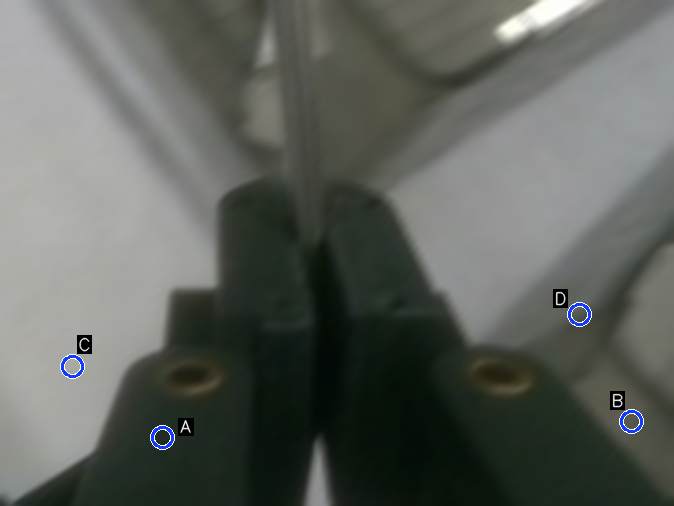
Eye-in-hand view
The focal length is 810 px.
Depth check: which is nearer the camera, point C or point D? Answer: Point C
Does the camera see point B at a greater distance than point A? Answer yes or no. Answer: Yes
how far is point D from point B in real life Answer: Approx. 1.3 inches
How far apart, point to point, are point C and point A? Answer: Approx. 5.4 inches
